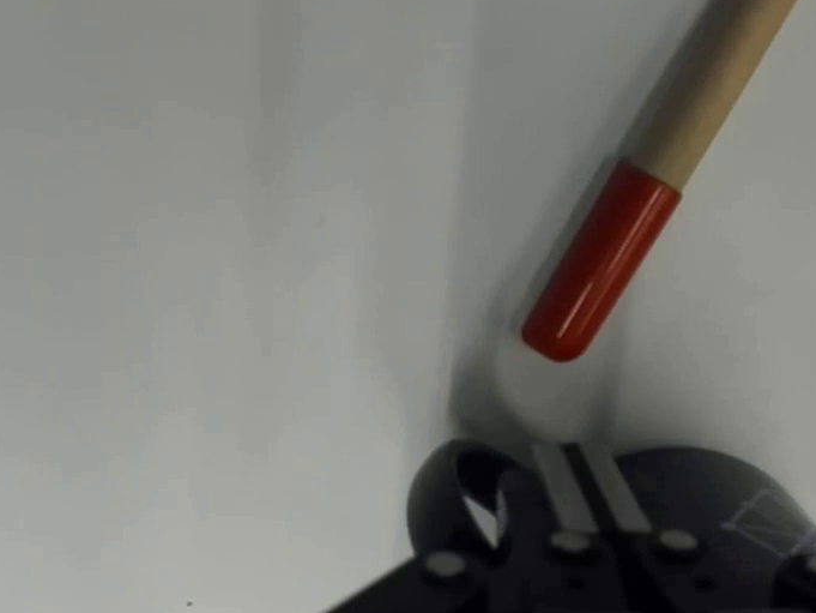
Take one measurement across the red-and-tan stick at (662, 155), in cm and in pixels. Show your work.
Actual size: about 1.4 cm
Edges: (638, 140), (692, 173)
Apparent size = sqrt((692 - 638)^2 + (173 - 140)^2) = 63 px
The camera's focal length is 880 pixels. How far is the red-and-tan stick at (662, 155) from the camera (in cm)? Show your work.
Depth = focal length * actual size / apparent size = 880 * 1.4 / 63 = 19.6 cm
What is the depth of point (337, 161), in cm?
22.2
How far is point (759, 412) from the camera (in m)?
0.230
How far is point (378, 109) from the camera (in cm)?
21.7
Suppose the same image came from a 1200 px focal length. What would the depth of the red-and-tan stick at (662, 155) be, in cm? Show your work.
Depth = focal length * actual size / apparent size = 1200 * 1.4 / 63 = 26.7 cm
